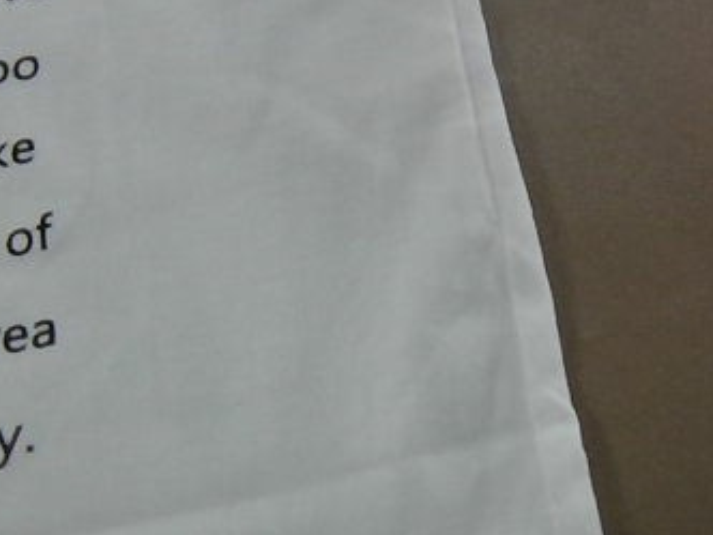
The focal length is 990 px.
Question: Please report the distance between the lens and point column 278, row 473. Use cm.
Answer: It's roughly 20.2 centimeters from the lens.

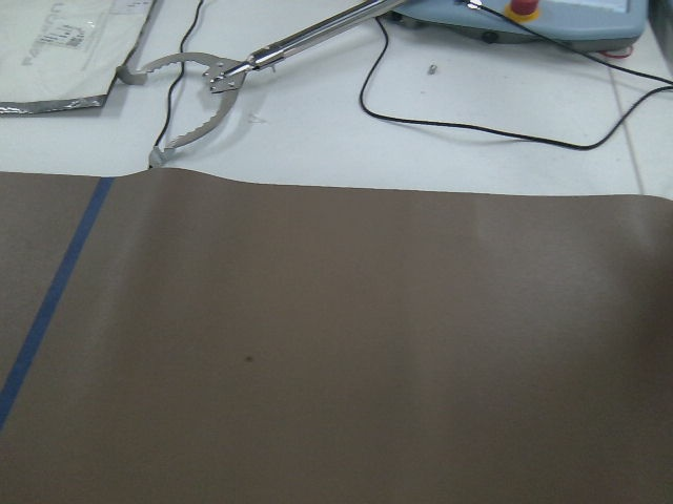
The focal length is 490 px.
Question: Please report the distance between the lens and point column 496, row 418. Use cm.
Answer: It's roughly 23.2 centimeters from the lens.

